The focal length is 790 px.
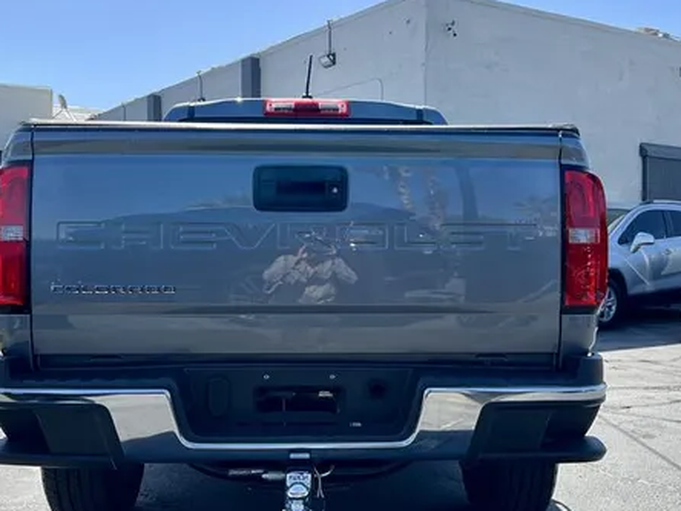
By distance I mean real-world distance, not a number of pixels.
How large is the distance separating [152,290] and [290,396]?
65cm

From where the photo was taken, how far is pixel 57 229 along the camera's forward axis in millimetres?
2855

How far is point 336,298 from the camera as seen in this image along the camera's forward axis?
9.53ft

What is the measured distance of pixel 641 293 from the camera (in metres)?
11.5

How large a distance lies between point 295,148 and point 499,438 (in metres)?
1.30

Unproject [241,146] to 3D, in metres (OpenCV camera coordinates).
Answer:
(-0.37, -0.40, 2.93)

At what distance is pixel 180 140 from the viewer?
2.92m

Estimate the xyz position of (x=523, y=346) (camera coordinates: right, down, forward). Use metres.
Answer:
(0.68, 0.34, 2.97)

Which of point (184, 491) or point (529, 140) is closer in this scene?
point (529, 140)

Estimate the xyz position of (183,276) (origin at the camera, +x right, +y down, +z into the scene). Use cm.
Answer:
(-57, 8, 288)

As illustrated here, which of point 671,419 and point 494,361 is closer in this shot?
point 494,361

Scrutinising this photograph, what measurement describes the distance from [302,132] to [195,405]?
1.09 meters

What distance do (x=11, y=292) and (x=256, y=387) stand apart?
951 mm

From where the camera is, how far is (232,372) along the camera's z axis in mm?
2946

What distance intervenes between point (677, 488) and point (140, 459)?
10.5 feet

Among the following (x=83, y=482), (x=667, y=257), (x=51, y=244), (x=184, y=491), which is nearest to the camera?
(x=51, y=244)

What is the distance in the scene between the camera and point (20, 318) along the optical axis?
2.88 meters

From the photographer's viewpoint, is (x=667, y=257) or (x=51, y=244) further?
(x=667, y=257)

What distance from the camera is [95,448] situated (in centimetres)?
286

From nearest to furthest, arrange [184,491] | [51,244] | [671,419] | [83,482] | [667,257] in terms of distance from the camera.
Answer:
1. [51,244]
2. [83,482]
3. [184,491]
4. [671,419]
5. [667,257]

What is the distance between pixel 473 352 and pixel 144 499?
2267 millimetres

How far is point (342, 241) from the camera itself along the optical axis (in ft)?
9.52

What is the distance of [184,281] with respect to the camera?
2879 millimetres
